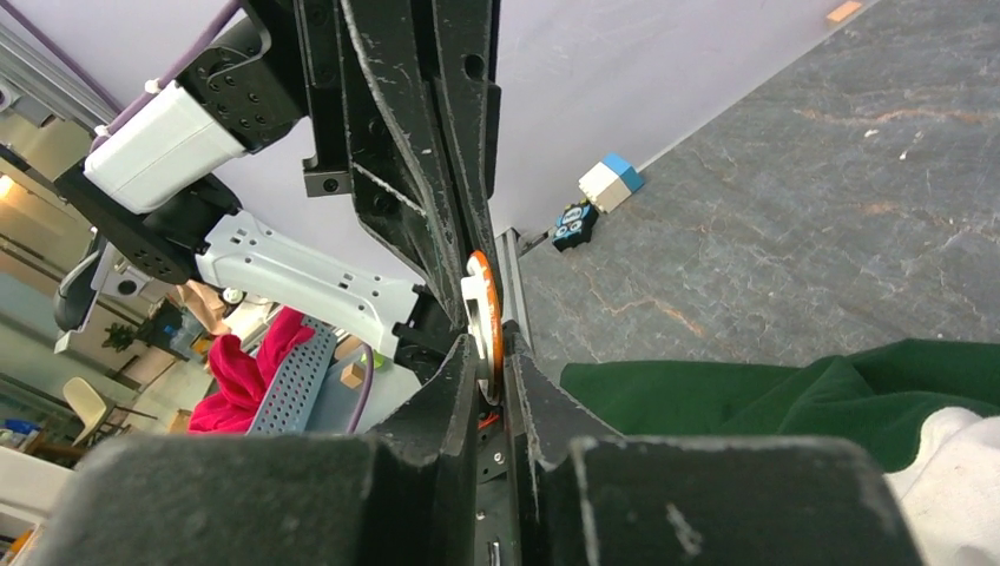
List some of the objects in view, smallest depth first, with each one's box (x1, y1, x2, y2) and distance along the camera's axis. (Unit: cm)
- white cloth: [886, 407, 1000, 566]; 12.0 cm
- dark green cloth: [561, 340, 1000, 472]; 28.2 cm
- blue and white block: [579, 153, 644, 212]; 63.3 cm
- black and blue device: [552, 199, 599, 252]; 64.6 cm
- gray perforated basket: [246, 316, 337, 434]; 80.5 cm
- red cloth: [188, 308, 315, 433]; 83.4 cm
- beige chair: [63, 377, 158, 446]; 453.7 cm
- green potted plant: [101, 320, 152, 353]; 509.6 cm

